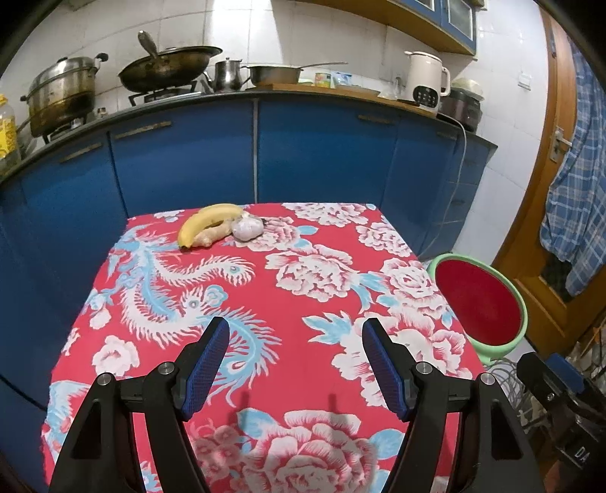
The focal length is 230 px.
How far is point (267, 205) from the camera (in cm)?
49.2
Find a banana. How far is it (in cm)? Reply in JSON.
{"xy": [213, 214], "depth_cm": 40.3}
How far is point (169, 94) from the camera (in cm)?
53.3
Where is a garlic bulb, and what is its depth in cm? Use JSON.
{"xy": [247, 226], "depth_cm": 37.1}
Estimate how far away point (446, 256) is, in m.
0.42
